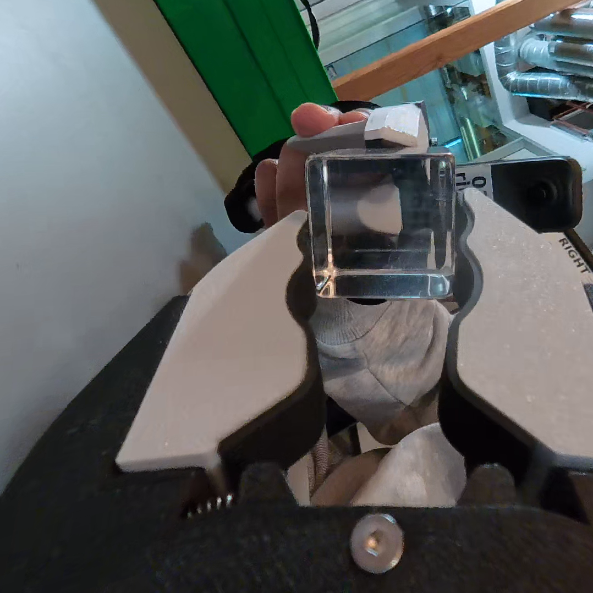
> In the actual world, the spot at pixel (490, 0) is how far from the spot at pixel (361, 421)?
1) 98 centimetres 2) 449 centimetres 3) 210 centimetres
2
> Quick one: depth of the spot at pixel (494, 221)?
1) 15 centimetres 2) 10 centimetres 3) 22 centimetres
2
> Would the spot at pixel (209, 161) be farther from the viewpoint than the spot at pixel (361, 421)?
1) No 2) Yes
1
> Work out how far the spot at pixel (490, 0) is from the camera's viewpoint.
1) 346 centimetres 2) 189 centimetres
1
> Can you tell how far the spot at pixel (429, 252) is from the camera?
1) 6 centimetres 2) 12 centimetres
2
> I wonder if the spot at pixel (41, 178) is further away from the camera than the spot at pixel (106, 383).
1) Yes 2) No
1
